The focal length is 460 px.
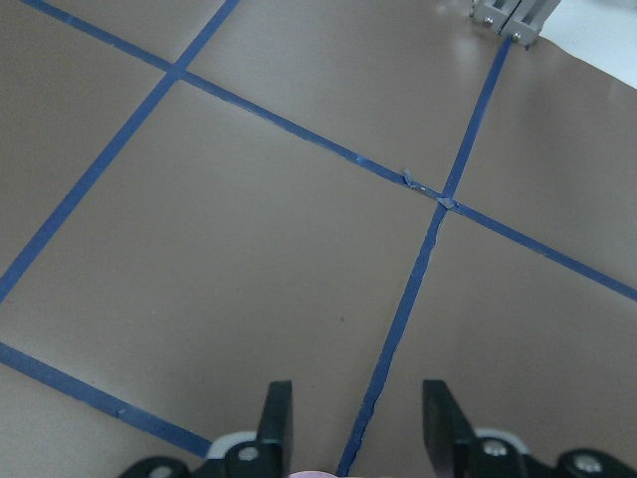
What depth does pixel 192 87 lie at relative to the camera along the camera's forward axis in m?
0.377

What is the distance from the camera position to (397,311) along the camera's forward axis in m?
0.336

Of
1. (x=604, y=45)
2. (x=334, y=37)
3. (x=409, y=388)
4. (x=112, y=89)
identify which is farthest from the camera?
(x=604, y=45)

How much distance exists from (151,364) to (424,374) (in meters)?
0.182

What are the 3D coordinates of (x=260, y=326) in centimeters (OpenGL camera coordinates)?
(-4.1, -5.8, -31.3)

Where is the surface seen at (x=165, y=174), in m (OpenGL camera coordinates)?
(-0.115, 0.049, -0.342)

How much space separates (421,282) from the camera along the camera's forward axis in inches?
13.75

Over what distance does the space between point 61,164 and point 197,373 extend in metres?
0.179

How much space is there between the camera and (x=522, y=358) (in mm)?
341

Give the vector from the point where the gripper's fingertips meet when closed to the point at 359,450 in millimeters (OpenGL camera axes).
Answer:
(12, -77, -135)

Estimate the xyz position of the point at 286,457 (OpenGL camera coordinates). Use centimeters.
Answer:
(-1.0, -6.2, -13.2)

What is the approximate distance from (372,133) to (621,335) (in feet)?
0.844

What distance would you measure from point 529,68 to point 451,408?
1.415ft

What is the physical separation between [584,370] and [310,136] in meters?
0.279

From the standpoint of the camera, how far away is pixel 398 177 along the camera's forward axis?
15.02 inches

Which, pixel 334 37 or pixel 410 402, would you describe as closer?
pixel 410 402

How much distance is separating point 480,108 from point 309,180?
0.186 meters

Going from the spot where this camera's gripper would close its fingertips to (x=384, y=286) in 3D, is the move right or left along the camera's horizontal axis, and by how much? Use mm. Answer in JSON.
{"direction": "right", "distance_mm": 35}

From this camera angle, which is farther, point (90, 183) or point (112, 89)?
point (112, 89)

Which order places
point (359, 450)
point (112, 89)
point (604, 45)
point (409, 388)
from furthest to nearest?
point (604, 45), point (112, 89), point (409, 388), point (359, 450)

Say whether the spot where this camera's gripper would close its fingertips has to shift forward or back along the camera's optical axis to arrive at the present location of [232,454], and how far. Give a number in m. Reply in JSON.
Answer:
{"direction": "back", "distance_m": 0.050}

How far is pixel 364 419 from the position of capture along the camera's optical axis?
303 millimetres

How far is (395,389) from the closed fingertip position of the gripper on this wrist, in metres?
0.165

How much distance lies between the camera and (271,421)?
0.420 feet

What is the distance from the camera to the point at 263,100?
385 millimetres

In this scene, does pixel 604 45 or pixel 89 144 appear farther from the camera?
pixel 604 45

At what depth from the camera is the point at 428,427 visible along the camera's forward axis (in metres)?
0.151
